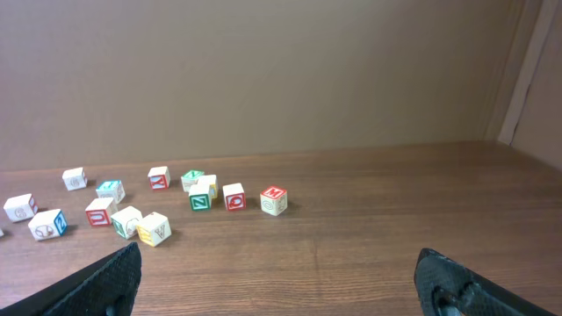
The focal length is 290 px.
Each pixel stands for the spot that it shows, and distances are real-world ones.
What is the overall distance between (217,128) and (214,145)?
0.039 m

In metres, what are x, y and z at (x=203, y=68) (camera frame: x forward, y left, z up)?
(0.554, 0.146, 0.174)

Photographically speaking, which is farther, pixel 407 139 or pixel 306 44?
pixel 407 139

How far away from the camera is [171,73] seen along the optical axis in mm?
556

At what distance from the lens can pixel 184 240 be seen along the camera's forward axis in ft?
1.263

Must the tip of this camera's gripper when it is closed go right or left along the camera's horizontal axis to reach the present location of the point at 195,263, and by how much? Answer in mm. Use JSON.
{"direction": "left", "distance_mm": 100}

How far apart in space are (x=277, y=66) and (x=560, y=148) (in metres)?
0.538

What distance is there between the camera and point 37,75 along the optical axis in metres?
0.546

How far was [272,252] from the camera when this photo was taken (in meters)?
0.355

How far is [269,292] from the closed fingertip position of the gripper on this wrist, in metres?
0.234

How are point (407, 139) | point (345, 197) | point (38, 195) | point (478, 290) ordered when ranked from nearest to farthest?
1. point (478, 290)
2. point (345, 197)
3. point (38, 195)
4. point (407, 139)

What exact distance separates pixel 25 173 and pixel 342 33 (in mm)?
718

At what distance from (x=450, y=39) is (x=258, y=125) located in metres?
0.414

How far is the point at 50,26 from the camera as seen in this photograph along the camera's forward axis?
51.1cm

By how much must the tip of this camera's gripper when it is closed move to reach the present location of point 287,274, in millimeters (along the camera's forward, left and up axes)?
(228, -11, -98)

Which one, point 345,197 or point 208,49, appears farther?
point 208,49

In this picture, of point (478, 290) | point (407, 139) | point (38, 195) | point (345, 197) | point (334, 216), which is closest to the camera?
point (478, 290)

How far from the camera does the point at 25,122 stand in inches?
22.92

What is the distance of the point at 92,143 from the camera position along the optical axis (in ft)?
1.995

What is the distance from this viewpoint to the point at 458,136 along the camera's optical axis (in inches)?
25.15

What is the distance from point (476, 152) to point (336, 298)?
47.7cm

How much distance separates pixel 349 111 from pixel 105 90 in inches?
19.56

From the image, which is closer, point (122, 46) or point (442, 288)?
point (442, 288)

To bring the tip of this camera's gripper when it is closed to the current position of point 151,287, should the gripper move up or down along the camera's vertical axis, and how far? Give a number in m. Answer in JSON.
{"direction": "down", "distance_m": 0.111}

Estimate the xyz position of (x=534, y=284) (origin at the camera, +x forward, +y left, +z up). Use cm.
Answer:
(29.2, -26.5, -13.2)

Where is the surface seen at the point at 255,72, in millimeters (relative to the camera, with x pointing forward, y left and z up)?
(562, 44, 167)

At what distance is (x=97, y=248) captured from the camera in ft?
1.241
